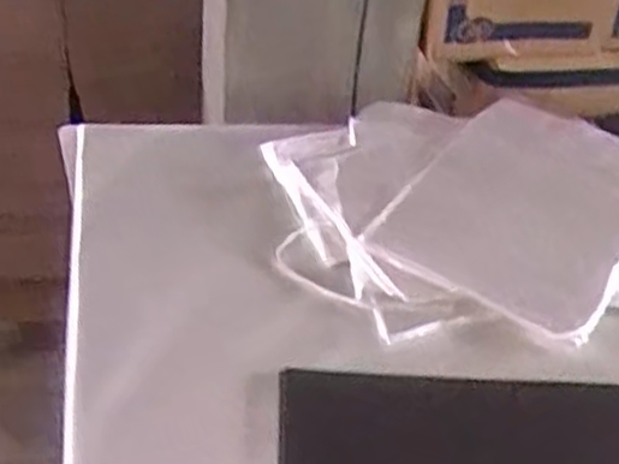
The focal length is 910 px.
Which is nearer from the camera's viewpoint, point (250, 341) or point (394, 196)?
point (250, 341)

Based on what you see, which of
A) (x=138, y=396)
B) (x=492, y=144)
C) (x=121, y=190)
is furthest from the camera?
(x=121, y=190)

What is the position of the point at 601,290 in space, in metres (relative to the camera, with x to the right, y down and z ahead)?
(0.284, 0.057, 0.872)

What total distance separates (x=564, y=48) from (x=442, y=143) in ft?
1.032

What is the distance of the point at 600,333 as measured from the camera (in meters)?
0.846

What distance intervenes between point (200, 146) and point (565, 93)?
519mm

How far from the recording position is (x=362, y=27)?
1144 millimetres

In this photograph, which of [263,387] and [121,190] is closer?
[263,387]

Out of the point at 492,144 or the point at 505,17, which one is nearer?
the point at 492,144

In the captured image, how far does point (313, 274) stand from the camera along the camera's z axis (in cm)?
90.5

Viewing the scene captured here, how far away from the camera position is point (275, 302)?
869 millimetres

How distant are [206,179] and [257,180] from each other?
7.1 centimetres

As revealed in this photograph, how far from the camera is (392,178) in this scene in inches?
38.40

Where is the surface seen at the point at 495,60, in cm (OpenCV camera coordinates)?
(24.7, -22.7, 120.1)

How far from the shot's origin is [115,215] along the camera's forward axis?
115.5cm

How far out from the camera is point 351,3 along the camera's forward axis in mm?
1096

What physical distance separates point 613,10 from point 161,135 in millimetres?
613

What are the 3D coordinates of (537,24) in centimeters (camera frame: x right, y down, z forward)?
(29.7, -27.0, 117.4)

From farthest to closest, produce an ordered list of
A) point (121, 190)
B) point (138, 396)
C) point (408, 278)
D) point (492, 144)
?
point (121, 190) > point (492, 144) > point (408, 278) > point (138, 396)

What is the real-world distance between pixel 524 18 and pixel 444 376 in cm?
55.1

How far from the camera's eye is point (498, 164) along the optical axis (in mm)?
977

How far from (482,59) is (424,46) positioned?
8.5cm

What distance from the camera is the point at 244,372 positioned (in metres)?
0.788
